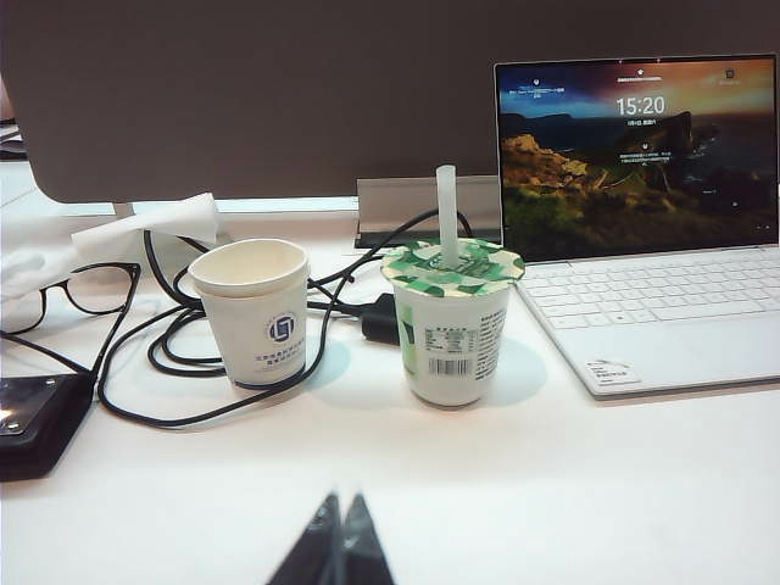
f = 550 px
Prompt: How long is the paper cup at <266, 354> in reality? Reply in plain English.
Response: I'd guess 4.0 in.

Prompt: I need the actual distance from the paper cup at <266, 354> to the laptop at <638, 163>, not the on-screen one. Reply in plain English.
Response: Roughly 16.6 in in a straight line.

Prompt: the paper cup at <266, 354> vs the laptop, which is further away
Reply in plain English.
Response: The laptop is more distant.

Prompt: 5 in: is the paper cup at <266, 354> wider than that? (Y/N)
Response: N

